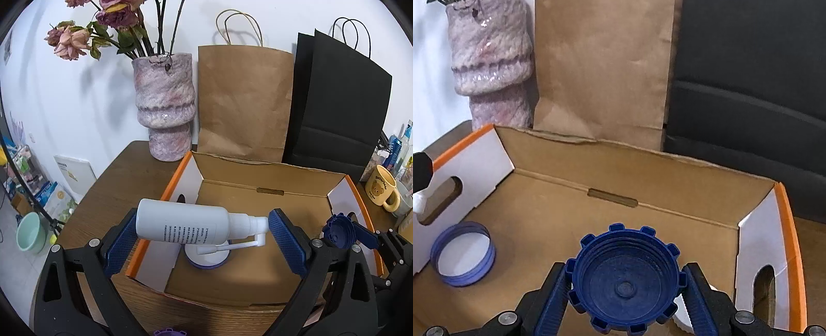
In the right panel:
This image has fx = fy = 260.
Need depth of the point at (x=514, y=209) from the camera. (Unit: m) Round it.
About 0.26 m.
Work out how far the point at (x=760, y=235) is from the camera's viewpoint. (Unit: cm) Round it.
Roughly 19 cm.
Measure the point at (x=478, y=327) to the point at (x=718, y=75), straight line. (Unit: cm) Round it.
It comes to 31 cm.
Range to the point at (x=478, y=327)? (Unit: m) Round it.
Maybe 0.15 m.
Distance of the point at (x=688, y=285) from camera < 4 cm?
No.
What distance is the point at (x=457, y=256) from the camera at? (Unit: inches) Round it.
Maybe 8 in.
